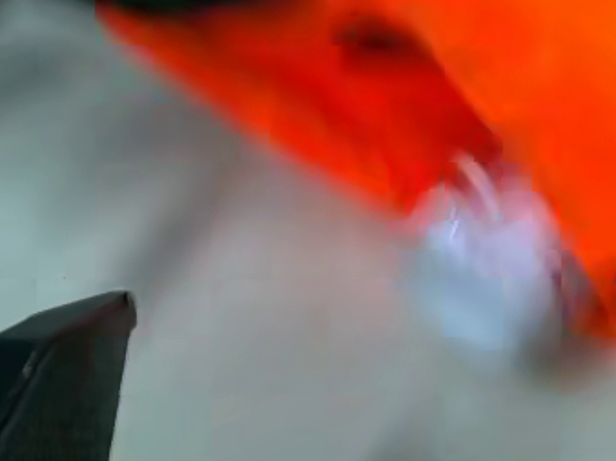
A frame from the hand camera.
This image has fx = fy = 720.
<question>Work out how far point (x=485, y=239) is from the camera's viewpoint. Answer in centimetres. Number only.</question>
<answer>14.2</answer>
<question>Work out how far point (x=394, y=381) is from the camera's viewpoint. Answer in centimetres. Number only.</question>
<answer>14.1</answer>
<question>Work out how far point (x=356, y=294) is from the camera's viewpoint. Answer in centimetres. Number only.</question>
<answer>15.4</answer>
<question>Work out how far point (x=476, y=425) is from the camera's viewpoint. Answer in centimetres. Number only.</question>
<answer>13.3</answer>
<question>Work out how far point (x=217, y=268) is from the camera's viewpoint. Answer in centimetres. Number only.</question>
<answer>16.6</answer>
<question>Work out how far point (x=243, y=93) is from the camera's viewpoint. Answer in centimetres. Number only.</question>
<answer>15.5</answer>
